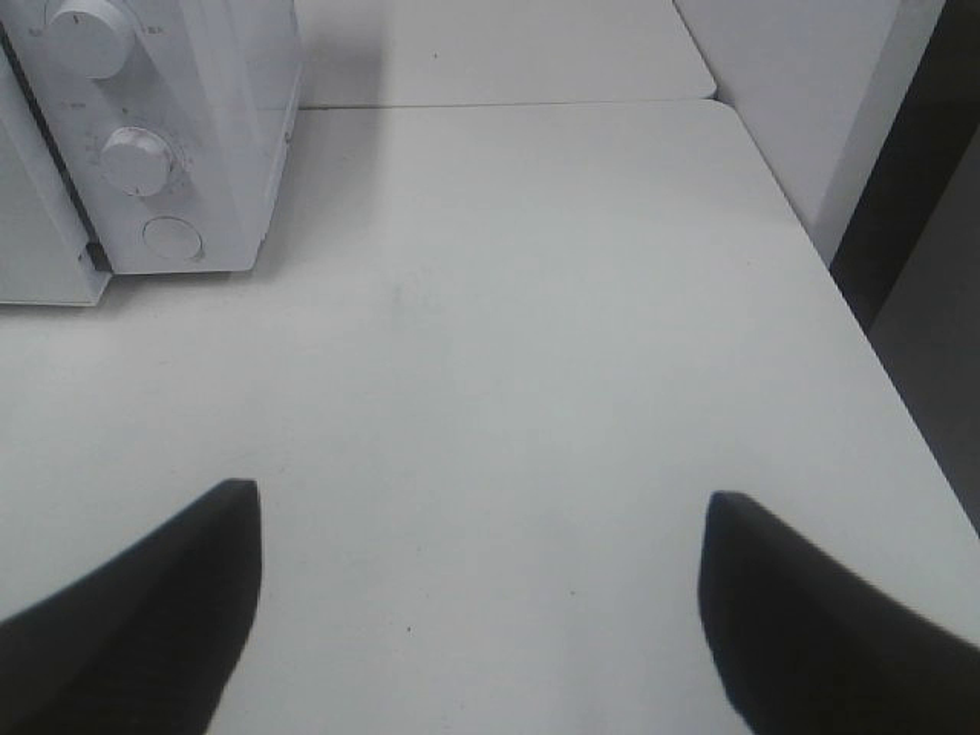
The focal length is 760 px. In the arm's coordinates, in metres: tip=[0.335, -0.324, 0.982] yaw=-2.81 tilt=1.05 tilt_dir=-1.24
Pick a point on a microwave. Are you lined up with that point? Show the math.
Microwave: pixel (184, 138)
Going straight down, the gripper lands: below the image
Error right in the image ≈ -0.171 m
Error up in the image ≈ 0.324 m
Image right, in the arm's axes = (cos(yaw), sin(yaw)) = (cos(-2.81), sin(-2.81)) = (-0.946, -0.326)
Image up, in the arm's axes = (-sin(yaw), cos(yaw)) = (0.326, -0.946)
Move = error right · image right + error up · image up = -0.171 · (-0.946, -0.326) + 0.324 · (0.326, -0.946) = (0.267, -0.251) m
Goal = tip + move = (0.335, -0.324) + (0.267, -0.251) = (0.602, -0.575) m
Distance to move = √(0.267² + (-0.251)²) = 0.366 m
Lined up (within 0.02 m)? 0.366 ≥ 0.02, so no
